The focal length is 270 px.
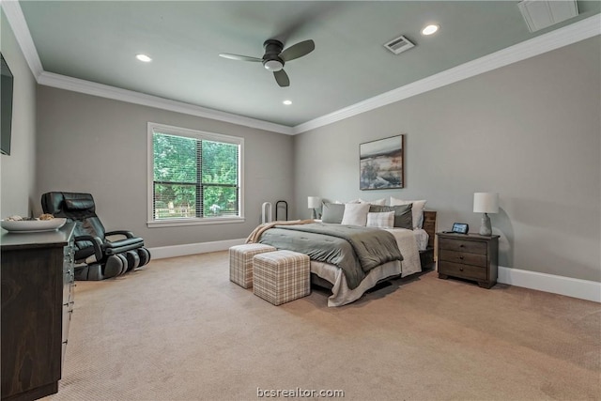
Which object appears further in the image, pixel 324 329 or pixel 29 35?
pixel 29 35

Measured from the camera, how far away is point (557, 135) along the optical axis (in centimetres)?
307

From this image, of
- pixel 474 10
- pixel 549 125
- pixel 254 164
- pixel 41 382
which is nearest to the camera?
pixel 41 382

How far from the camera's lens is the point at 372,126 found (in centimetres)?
507

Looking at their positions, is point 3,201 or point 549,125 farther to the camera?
point 549,125

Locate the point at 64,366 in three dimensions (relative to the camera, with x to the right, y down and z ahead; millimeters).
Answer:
(-1522, 1071, 1719)

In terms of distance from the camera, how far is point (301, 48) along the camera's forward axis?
278 centimetres

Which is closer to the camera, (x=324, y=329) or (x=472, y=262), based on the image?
(x=324, y=329)

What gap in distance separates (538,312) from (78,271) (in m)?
5.33

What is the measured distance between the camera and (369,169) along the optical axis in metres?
5.08

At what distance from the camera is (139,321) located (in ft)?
7.82

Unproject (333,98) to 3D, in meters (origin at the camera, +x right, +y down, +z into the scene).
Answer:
(0.61, -1.88, 4.89)

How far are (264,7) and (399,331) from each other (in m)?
3.18

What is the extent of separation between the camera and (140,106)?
4766 mm

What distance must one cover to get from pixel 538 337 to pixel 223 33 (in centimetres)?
409

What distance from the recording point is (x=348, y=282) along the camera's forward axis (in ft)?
8.85

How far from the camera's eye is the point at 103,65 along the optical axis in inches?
145

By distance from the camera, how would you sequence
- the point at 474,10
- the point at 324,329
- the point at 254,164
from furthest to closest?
the point at 254,164 → the point at 474,10 → the point at 324,329

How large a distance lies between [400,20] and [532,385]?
10.5 ft

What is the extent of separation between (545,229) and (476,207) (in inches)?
29.7

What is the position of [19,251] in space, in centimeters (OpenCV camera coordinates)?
(-143, 26, 135)

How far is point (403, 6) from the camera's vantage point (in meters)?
2.57

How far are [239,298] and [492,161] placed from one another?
366 cm
